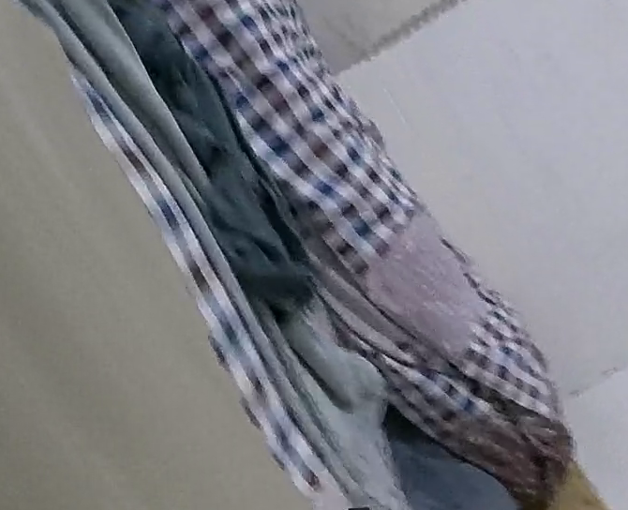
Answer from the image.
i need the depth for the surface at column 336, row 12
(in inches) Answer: The camera is 52.8 inches from the surface at column 336, row 12.
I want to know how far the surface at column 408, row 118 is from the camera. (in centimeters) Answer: I'd estimate 138.4 centimeters.
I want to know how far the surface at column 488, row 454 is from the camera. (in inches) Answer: It's roughly 40.8 inches from the lens.
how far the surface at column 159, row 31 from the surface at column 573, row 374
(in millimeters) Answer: Close to 1459 millimeters.
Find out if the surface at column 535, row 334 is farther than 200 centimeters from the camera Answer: No.
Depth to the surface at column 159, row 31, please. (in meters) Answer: 0.498 meters from the camera.
